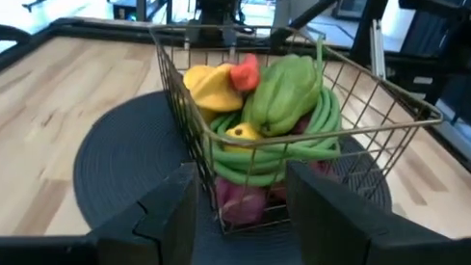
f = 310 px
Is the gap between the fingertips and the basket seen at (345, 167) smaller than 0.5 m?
Yes
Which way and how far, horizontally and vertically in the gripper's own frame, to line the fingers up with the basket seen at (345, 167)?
Right by 0.160 m; down by 0.136 m
